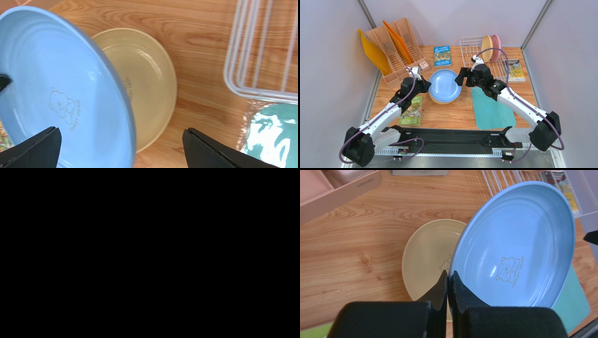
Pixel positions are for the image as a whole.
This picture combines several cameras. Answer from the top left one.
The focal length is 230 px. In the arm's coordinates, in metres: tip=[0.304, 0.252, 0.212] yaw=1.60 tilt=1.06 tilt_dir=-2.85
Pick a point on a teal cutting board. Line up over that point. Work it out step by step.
Teal cutting board: pixel (290, 139)
Spot straight below the gripper: (133, 133)
Gap right in the image ≈ 0.129 m
Gap up in the image ≈ -0.008 m
Image right, in the arm's axes = (cos(yaw), sin(yaw)) = (cos(1.60), sin(1.60)) = (-0.029, 1.000)
Image up, in the arm's axes = (-sin(yaw), cos(yaw)) = (-1.000, -0.029)
Move = gap right × image right + gap up × image up = 0.129 × (-0.029, 1.000) + (-0.008) × (-1.000, -0.029) = (0.004, 0.129) m
Goal = tip + move = (0.304, 0.252) + (0.004, 0.129) = (0.308, 0.381) m
Distance to move = √(0.004² + 0.129²) = 0.129 m
Lined up before the move (within 0.02 m)? 0.129 ≥ 0.02, so no
